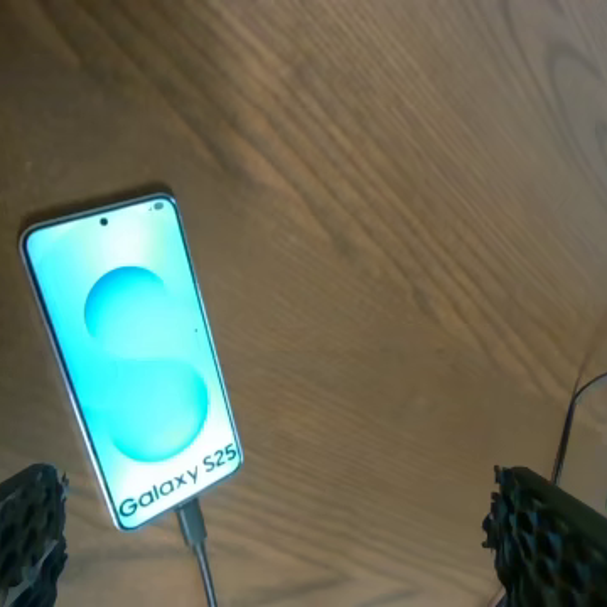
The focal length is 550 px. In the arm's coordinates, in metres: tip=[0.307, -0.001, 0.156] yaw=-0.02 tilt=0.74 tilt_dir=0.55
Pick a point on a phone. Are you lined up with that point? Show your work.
Phone: at (108, 263)
Going straight down, the gripper lands at: (31, 357)
Error right in the picture: about 0.030 m
Error up in the picture: about 0.039 m
Picture right, in the arm's axes = (cos(yaw), sin(yaw)) = (cos(-0.02), sin(-0.02)) = (1.000, -0.020)
Picture up, in the arm's axes = (-sin(yaw), cos(yaw)) = (0.020, 1.000)
Move = error right * picture right + error up * picture up = 0.030 * (1.000, -0.020) + 0.039 * (0.020, 1.000) = (0.031, 0.038) m
Target = tip + move = (0.307, -0.001) + (0.031, 0.038) = (0.338, 0.037) m
Distance to move = sqrt(0.031^2 + 0.038^2) = 0.049 m
Lined up (within 0.02 m)? 0.049 >= 0.02, so no
